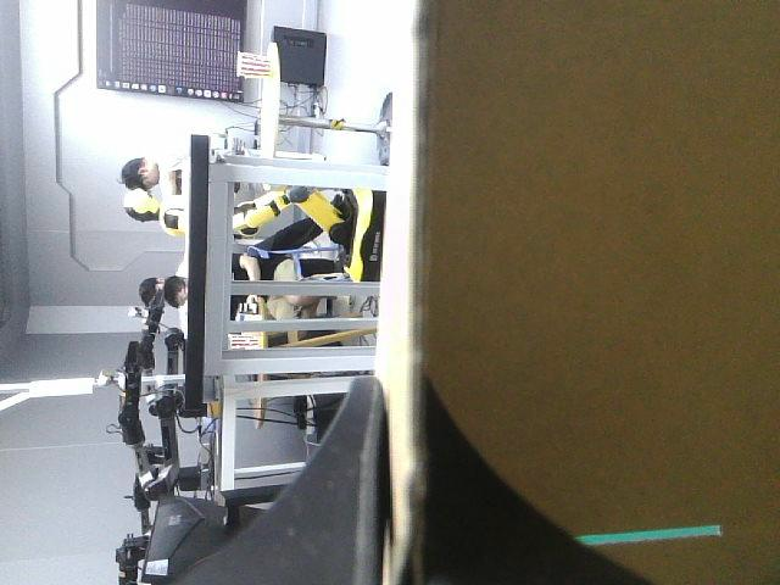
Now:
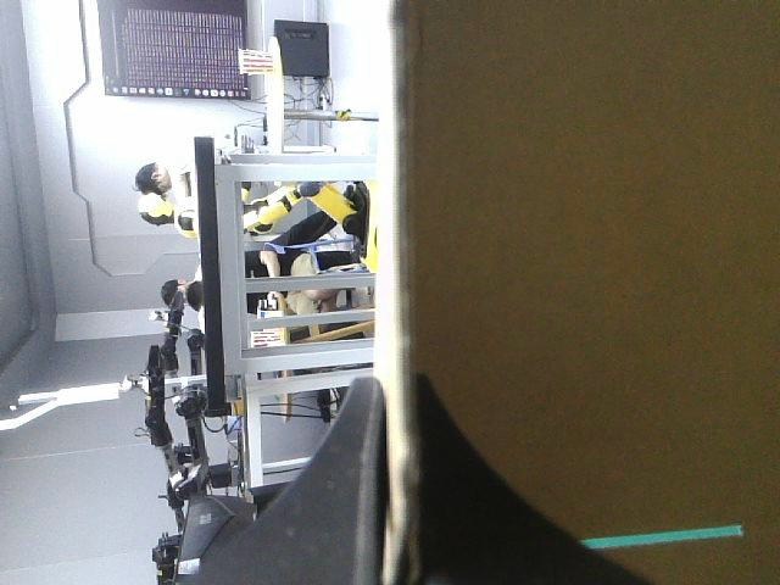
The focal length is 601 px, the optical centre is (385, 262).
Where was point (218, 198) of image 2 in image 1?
[210, 196]
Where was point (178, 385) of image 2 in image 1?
[153, 384]
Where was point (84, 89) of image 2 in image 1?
[76, 81]
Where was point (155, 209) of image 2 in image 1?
[141, 204]
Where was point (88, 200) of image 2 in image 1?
[71, 192]
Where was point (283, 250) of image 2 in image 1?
[267, 255]
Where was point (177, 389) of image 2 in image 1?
[151, 387]
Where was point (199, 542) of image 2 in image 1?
[167, 543]
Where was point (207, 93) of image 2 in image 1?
[201, 93]
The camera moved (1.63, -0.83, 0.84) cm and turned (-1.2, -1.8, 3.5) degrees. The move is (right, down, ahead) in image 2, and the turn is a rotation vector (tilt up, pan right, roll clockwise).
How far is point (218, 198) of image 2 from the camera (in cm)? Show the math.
In image 1: (210, 196)
Lens distortion: small
Corrected for the turn = (210, 196) rotated by (1.2, 1.8, -3.5) degrees = (226, 194)
Disparity in x = 226 − 218 = 8 px, too small to triangulate
Estimated depth ≈ 146.1 cm
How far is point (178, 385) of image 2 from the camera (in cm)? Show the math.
In image 1: (153, 384)
Lens distortion: small
Corrected for the turn = (153, 384) rotated by (1.2, 1.8, -3.5) degrees = (183, 383)
Disparity in x = 183 − 178 = 5 px, too small to triangulate
Estimated depth ≈ 197.3 cm
